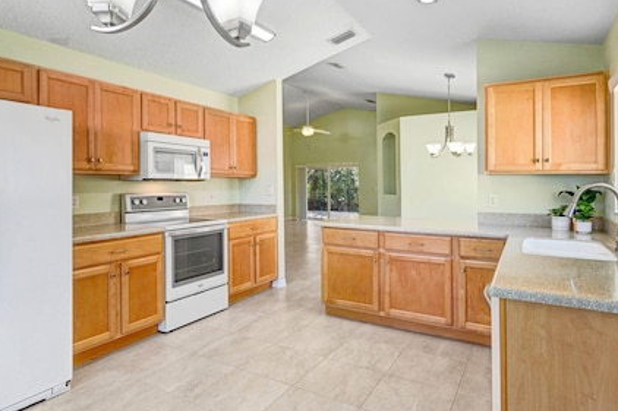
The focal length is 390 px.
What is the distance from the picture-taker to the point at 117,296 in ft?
9.85

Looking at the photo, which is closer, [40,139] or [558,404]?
[558,404]

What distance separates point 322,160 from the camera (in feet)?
36.9

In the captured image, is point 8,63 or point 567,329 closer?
point 567,329

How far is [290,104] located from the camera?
9264 millimetres

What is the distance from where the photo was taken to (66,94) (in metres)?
2.94

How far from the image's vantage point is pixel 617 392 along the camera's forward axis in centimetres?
136

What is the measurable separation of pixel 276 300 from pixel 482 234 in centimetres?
234

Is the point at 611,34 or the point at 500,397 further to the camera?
the point at 611,34

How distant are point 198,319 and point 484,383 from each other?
2.47 m

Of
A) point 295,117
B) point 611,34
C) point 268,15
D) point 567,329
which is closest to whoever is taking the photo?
point 567,329

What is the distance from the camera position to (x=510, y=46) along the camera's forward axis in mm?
3388

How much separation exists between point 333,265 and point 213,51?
2.45 m

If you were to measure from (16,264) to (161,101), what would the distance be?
205 centimetres

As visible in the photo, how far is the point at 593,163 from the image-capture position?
9.38ft

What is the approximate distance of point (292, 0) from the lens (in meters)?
3.17

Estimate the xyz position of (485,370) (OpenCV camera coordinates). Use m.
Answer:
(1.21, 1.13, 2.76)

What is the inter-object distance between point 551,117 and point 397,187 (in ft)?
17.9

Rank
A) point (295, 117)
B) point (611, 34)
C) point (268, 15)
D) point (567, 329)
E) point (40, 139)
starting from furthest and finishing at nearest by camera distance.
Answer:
point (295, 117) → point (268, 15) → point (611, 34) → point (40, 139) → point (567, 329)

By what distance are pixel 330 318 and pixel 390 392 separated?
1.36m

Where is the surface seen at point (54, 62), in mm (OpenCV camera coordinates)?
(-2097, -1190, 3078)

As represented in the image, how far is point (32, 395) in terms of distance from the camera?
7.63ft

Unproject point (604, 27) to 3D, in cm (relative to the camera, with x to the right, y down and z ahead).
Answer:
(216, -131, 275)
